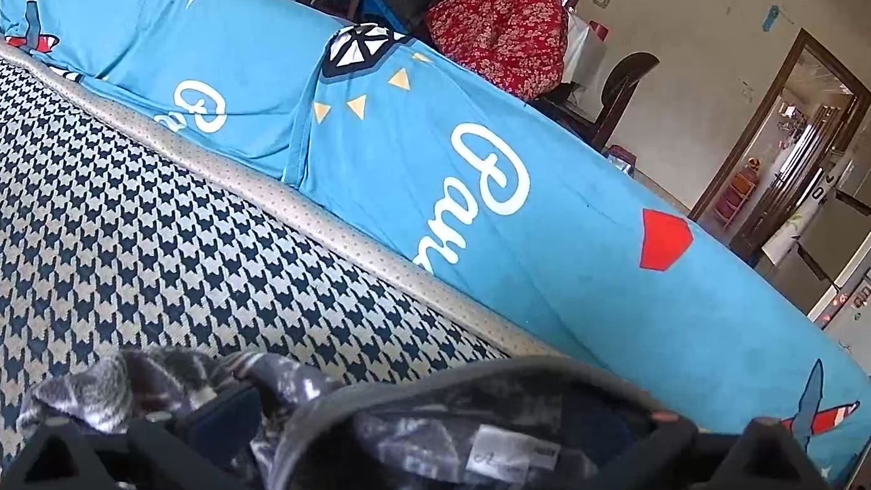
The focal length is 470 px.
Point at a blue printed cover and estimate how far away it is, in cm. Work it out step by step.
Pixel: (401, 148)
Opposite edges: (385, 247), (469, 71)
Size in pixels = √((469 − 385)² + (247 − 71)²) = 195 px
True size ≈ 18.1 cm
Depth = focal length × true size / size in pixels = 470 × 18.1 / 195 = 43.6 cm
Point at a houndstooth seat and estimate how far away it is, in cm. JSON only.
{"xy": [87, 236], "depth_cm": 29.6}
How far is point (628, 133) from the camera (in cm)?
343.8
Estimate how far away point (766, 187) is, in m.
3.658
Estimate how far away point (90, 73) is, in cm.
43.5
